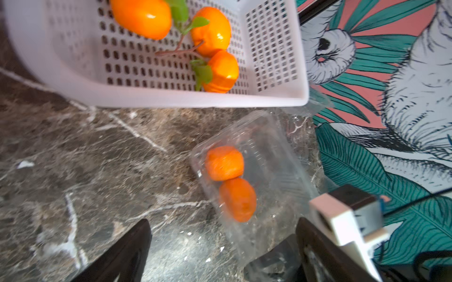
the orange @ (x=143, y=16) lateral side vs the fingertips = left
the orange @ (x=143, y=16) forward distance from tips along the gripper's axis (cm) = 14.2
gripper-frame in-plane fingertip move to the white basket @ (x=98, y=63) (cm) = left by 14.1 / up by 7.7
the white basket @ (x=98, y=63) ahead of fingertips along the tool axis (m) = 0.134
